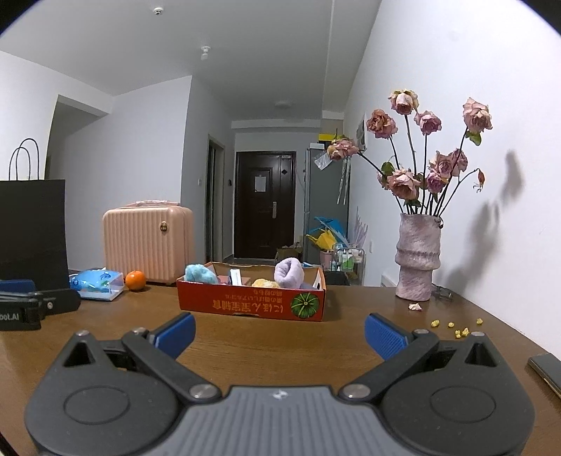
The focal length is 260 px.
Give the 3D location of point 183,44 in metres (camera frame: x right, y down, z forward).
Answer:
(-1.010, -2.148, 1.901)

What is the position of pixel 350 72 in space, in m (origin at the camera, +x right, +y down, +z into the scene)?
(0.764, -2.004, 2.306)

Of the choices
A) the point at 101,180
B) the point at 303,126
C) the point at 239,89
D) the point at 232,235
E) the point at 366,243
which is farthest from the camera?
the point at 232,235

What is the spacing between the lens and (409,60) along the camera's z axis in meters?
0.950

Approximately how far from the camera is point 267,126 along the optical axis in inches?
175.93

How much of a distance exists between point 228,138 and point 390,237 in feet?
12.659

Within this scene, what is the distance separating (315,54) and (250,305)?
280.5 centimetres

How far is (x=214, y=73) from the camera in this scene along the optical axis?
264.0 centimetres

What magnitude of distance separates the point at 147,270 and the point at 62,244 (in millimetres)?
283

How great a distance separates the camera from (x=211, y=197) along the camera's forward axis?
13.325 ft

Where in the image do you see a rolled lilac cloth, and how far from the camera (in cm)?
(289, 274), 55.8 cm

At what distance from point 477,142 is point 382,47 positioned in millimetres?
1507

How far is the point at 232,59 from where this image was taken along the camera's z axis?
231.4cm

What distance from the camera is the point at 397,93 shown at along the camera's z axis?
50.4 cm

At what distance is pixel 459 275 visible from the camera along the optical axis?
28.23 inches

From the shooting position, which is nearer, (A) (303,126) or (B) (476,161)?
(B) (476,161)

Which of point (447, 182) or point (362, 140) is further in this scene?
point (362, 140)

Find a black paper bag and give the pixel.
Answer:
(33, 228)

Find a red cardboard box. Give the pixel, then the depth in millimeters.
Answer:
(251,303), 540 millimeters

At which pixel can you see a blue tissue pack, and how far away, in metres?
(98, 281), 0.559 metres

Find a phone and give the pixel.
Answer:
[547, 370]

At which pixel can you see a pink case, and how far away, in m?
[147,242], 0.710 m

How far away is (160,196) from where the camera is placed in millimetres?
2855
